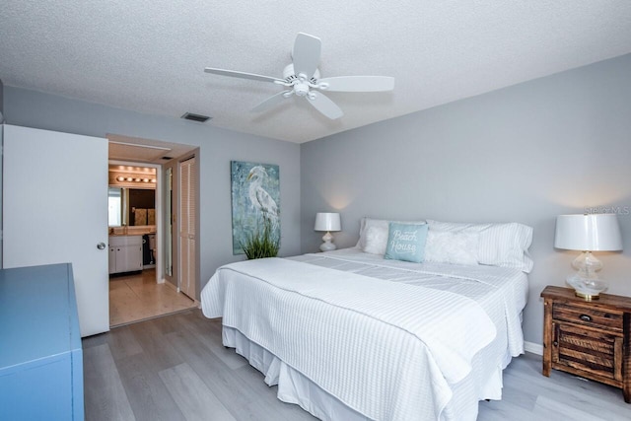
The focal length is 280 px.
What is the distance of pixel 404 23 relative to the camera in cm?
180

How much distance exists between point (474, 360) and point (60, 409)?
1699 mm

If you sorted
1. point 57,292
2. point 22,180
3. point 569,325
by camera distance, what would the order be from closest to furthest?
point 57,292, point 569,325, point 22,180

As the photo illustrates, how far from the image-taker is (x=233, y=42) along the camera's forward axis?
2010 millimetres

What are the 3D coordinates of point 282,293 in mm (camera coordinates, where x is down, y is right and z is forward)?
(568, -226, 1942)

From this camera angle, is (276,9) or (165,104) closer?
(276,9)

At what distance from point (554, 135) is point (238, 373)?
337 centimetres

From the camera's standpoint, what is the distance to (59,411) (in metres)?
0.79

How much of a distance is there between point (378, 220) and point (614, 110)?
2.32 metres

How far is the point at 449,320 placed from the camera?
1.38m

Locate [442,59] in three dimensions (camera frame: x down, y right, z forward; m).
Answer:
(-1.19, 1.00, 2.23)

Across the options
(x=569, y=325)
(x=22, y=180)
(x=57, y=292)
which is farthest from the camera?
(x=22, y=180)

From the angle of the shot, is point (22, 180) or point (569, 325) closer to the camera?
point (569, 325)

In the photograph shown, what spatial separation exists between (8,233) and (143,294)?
2.20 metres

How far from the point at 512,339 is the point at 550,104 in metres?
2.05

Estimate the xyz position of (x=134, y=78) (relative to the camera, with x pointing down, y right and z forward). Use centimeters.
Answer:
(-117, -161, 252)

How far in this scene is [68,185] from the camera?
285 cm

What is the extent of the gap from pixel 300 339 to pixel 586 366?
2.10m

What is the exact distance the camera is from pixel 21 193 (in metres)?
2.60

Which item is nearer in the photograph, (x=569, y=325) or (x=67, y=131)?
(x=569, y=325)

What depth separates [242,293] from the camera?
2.34 m

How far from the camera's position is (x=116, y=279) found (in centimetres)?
543

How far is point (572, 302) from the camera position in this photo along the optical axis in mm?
2086
